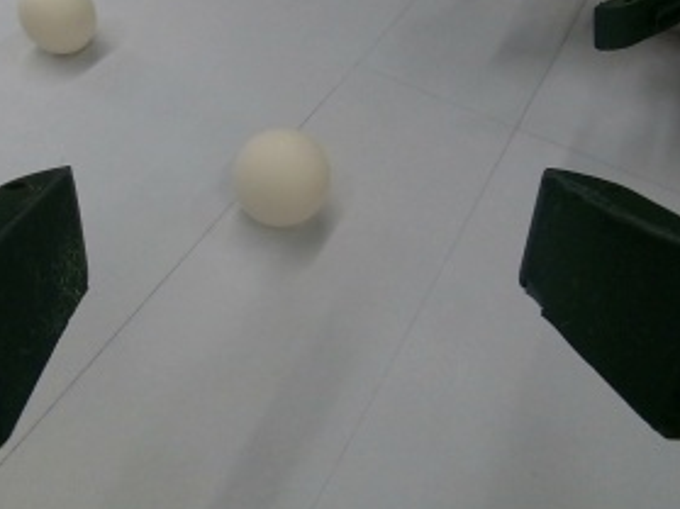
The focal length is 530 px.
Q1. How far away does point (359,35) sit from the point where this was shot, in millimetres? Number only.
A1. 316

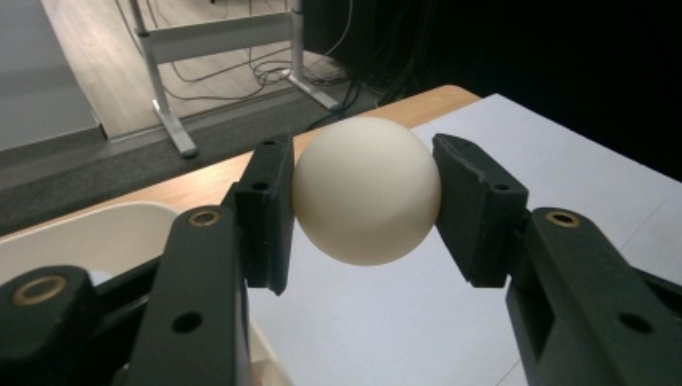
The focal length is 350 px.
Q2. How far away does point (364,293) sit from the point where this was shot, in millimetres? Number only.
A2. 320

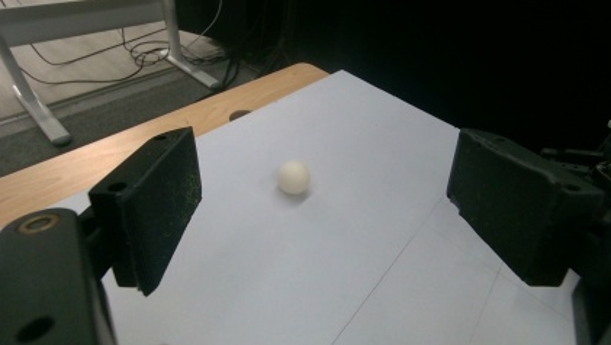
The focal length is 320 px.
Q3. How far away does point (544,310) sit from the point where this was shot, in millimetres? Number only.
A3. 319

